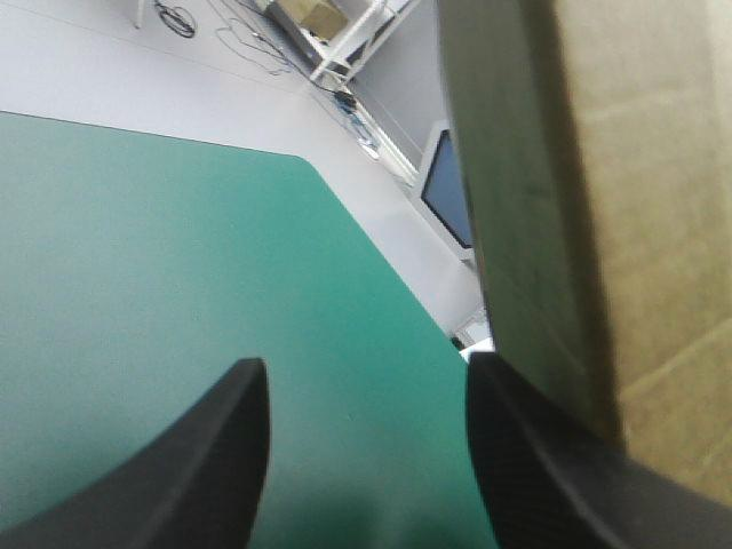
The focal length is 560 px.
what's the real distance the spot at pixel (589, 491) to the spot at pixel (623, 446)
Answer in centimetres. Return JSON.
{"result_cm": 2.9}
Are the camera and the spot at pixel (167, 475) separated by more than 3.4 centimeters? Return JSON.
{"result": true}
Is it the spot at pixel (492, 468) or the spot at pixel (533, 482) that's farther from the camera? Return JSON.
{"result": "spot at pixel (492, 468)"}
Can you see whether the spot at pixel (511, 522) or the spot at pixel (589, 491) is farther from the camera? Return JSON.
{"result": "spot at pixel (511, 522)"}
